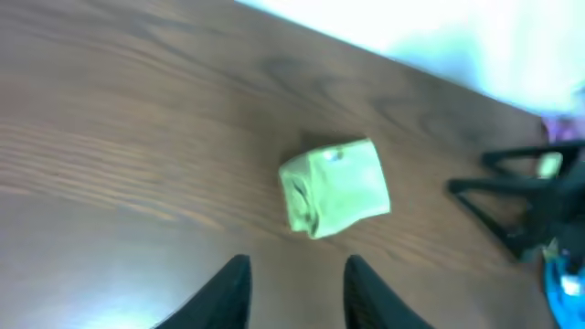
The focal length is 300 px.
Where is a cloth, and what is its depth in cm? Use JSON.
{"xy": [332, 178], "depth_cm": 39.5}
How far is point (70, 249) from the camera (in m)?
0.320
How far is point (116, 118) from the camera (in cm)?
36.3
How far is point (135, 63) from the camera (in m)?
0.385
